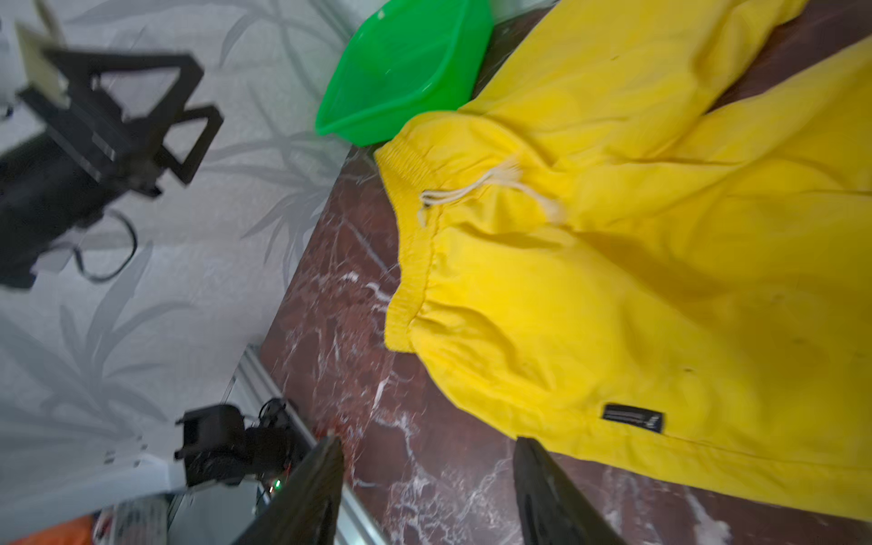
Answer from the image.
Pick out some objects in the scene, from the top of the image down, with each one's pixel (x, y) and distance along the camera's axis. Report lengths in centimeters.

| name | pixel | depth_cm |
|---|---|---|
| green plastic basket | [411, 58] | 65.9 |
| yellow shorts | [597, 263] | 24.1 |

